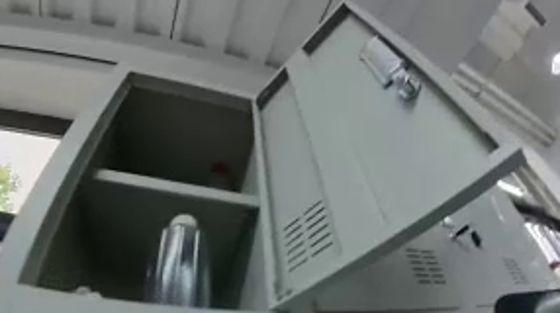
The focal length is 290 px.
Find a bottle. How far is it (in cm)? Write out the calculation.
Location: (179, 261)
Opposite edges: (155, 261), (208, 261)
Apparent size = 208 - 155 = 53 px
True size ≈ 6.7 cm
Distance = focal length * true size / apparent size = 290 * 6.7 / 53 = 36.7 cm
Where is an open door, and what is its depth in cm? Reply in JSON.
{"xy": [369, 163], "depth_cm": 27.7}
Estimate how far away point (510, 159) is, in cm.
16.4
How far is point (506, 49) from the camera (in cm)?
362.8
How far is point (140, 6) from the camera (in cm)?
122.7
